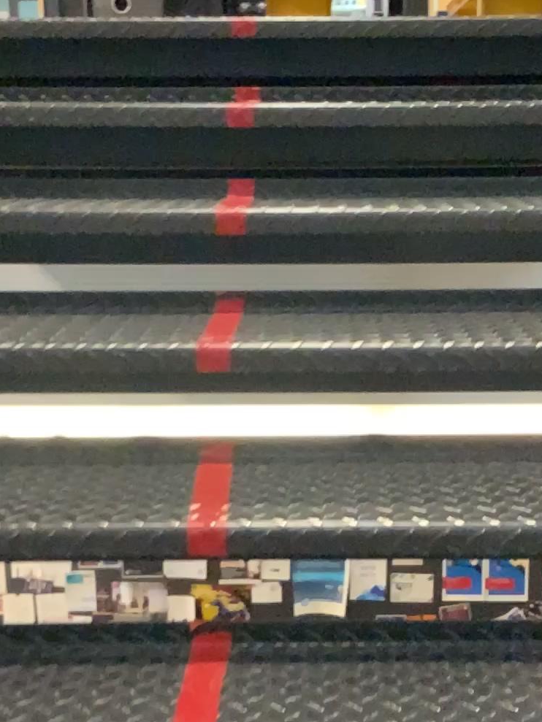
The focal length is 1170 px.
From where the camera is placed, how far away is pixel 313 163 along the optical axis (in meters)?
2.26

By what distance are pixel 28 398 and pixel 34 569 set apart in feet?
1.36

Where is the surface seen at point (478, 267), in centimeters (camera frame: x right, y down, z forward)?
(35, -16, 201)

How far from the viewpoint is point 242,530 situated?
56.2 inches

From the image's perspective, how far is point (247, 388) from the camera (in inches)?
70.6

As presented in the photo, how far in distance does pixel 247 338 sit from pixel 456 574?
50cm

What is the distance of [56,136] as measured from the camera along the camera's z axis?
7.69 ft

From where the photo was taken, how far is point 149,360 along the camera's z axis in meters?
1.74

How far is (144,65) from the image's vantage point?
2.54 metres

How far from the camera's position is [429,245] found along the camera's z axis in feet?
6.74

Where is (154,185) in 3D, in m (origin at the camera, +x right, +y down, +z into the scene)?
(-0.22, -0.33, 2.22)

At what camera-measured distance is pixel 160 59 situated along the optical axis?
100 inches

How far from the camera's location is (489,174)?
2220mm

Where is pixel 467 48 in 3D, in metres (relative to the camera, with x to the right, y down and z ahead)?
(0.42, -0.66, 2.52)
